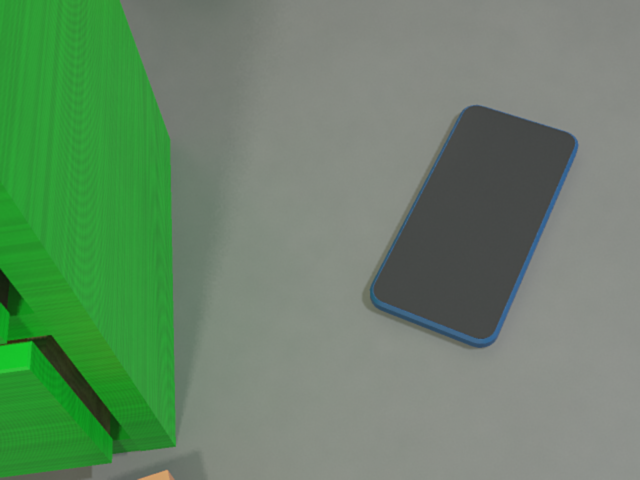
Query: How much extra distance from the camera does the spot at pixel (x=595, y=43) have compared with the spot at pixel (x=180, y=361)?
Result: ~9.4 cm
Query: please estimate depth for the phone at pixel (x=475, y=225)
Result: ~50.3 cm
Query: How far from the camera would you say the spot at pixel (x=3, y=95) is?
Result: ~27.5 cm
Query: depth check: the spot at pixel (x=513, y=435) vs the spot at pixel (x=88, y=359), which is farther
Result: the spot at pixel (x=513, y=435)
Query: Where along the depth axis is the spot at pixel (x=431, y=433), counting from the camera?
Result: ~45.0 cm
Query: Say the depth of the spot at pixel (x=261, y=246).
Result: ~51.7 cm
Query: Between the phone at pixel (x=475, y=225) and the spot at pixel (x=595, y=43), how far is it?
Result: ~16.5 cm
